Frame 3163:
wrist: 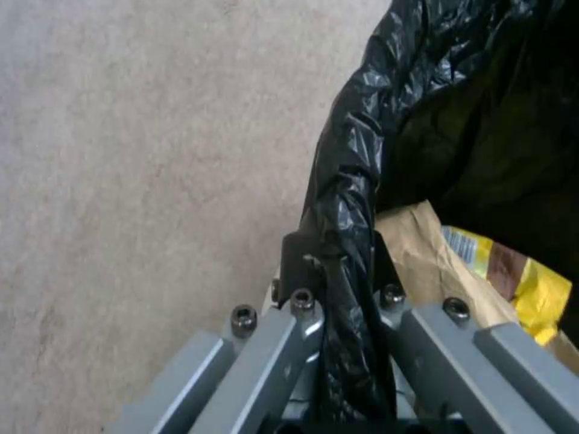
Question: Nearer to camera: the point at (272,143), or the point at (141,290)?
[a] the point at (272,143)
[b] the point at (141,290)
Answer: [b]

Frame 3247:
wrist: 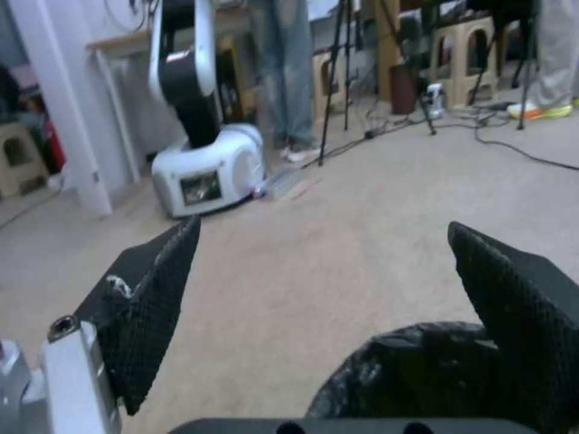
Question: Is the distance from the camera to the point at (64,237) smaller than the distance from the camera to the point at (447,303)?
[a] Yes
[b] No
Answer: [b]

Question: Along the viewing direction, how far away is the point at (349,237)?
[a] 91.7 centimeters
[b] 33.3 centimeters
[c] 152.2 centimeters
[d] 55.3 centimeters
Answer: [a]

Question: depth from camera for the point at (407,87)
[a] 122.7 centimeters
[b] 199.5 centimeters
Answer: [b]

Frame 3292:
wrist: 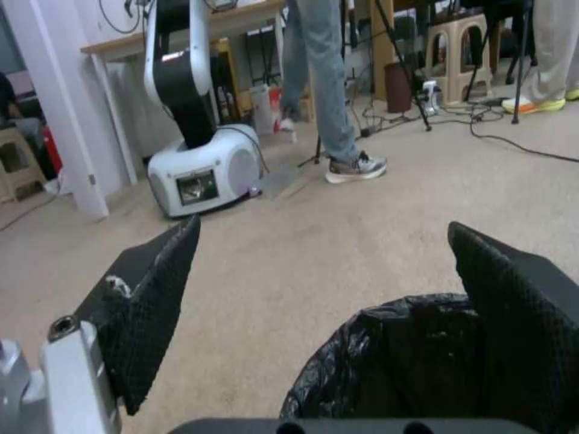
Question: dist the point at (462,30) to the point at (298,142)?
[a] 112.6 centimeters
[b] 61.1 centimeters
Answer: [a]

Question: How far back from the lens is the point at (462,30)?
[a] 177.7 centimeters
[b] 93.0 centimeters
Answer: [a]

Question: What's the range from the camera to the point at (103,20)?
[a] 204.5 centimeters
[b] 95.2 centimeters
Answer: [a]

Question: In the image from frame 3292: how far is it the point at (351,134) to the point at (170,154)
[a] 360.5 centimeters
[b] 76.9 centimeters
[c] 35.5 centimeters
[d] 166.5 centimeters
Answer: [b]

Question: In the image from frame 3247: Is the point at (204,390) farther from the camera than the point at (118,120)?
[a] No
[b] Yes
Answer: [a]

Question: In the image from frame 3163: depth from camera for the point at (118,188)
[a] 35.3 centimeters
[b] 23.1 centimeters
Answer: [a]

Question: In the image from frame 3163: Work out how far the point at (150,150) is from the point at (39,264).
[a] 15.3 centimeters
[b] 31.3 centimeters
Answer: [a]

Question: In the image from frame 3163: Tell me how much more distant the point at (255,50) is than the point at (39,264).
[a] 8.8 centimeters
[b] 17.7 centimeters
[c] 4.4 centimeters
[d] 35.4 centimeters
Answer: [a]

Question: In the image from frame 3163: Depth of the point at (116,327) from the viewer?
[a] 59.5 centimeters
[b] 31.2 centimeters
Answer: [b]

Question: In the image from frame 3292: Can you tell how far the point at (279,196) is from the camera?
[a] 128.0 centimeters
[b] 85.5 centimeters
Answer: [a]

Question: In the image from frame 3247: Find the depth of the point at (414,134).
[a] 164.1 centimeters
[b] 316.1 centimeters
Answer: [a]

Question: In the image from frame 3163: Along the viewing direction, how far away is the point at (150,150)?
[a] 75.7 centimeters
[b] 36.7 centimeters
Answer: [b]

